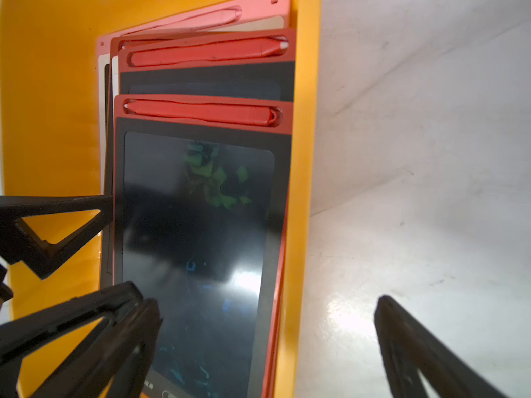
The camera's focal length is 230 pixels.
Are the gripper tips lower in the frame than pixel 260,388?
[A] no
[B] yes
A
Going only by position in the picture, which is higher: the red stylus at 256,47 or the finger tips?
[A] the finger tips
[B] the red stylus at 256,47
B
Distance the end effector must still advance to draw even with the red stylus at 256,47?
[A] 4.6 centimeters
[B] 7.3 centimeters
B
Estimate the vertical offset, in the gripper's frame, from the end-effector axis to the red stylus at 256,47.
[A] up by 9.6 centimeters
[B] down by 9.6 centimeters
A
